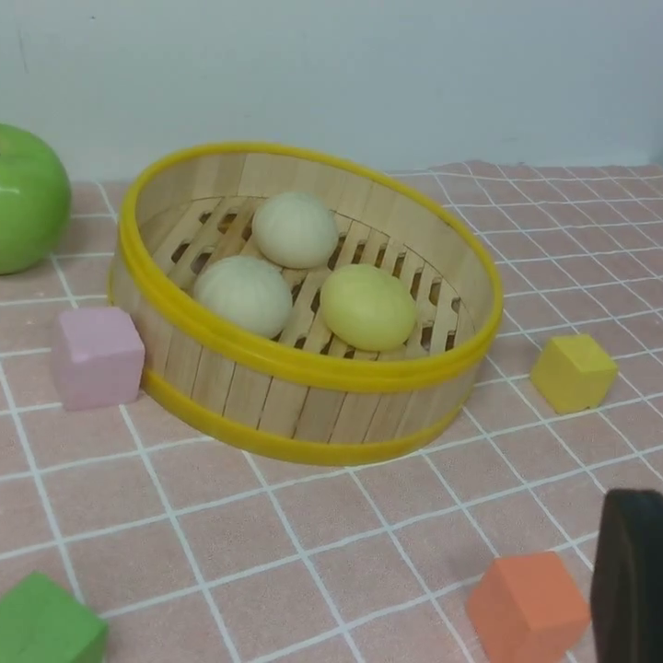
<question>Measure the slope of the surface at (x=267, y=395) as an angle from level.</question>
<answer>~88 degrees.</answer>
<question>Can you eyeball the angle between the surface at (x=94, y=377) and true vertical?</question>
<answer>~1 degree.</answer>
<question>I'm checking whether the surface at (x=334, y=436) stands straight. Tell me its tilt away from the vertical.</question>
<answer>~2 degrees.</answer>
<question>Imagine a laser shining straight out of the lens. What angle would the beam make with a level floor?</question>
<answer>~36 degrees.</answer>
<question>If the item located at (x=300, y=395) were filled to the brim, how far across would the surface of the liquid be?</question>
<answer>~21.4 centimeters.</answer>
